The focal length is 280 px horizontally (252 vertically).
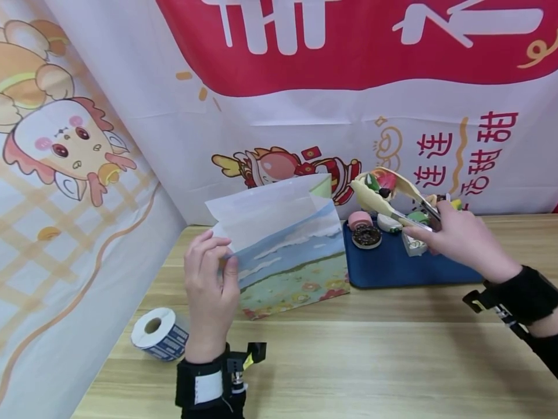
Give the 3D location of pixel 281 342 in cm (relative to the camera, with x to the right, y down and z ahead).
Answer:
(0.6, 27.1, 52.0)

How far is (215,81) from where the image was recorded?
508 millimetres

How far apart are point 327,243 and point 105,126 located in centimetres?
52.8

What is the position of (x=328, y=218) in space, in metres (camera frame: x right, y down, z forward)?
(0.073, 0.015, 0.405)

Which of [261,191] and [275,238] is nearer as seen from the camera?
[275,238]

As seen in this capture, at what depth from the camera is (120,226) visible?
64.5 cm

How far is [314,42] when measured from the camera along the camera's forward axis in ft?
1.46

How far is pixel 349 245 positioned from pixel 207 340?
403 mm

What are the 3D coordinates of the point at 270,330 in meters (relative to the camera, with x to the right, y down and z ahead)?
(-0.015, 0.255, 0.542)

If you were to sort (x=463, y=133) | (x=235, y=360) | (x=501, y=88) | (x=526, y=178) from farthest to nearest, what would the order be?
(x=526, y=178) → (x=463, y=133) → (x=501, y=88) → (x=235, y=360)

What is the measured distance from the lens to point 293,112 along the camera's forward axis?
524mm

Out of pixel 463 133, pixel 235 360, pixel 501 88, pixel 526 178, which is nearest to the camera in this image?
pixel 235 360

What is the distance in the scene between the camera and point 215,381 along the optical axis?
0.34 meters

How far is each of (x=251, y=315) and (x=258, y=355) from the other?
15.9 cm

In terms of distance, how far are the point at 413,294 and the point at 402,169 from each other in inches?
12.13

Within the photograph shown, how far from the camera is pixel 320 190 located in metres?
0.46

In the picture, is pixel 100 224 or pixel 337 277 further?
pixel 100 224

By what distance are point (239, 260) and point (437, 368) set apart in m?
0.38

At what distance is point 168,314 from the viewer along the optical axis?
522mm

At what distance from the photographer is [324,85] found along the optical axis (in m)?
0.49

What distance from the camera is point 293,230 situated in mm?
399

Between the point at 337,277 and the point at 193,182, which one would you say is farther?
the point at 193,182

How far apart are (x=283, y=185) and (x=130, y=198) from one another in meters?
0.37
